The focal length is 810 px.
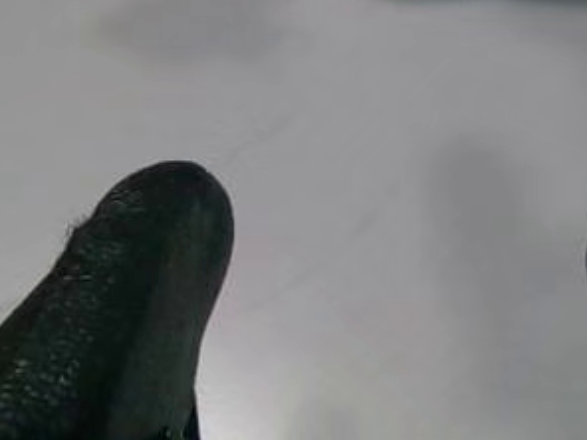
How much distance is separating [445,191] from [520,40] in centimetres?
6.5

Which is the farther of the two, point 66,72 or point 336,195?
point 66,72

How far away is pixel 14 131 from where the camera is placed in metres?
0.287

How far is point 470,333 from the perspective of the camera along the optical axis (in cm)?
19.5

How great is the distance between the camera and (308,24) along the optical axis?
0.933ft

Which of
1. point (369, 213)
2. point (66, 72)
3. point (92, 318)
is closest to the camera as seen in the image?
point (92, 318)

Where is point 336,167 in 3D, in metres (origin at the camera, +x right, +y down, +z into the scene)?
(0.013, -0.015, 0.239)

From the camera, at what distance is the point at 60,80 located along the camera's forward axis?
0.299m

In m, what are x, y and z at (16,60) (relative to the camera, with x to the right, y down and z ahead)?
(-0.106, -0.061, 0.314)

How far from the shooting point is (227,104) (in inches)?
10.57

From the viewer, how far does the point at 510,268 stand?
203mm

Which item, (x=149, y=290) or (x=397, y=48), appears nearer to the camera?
(x=149, y=290)

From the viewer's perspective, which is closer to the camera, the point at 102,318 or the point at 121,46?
the point at 102,318

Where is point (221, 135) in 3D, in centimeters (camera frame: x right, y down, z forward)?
(-2.3, -2.7, 26.0)

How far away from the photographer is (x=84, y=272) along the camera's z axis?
0.239 feet

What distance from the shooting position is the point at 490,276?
0.667 ft

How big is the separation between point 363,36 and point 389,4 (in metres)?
0.017

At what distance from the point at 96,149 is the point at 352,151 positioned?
0.087m

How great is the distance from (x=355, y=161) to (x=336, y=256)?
0.034 meters

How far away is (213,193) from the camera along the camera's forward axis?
0.321 ft

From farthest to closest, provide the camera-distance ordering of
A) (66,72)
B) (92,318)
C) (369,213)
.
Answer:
1. (66,72)
2. (369,213)
3. (92,318)
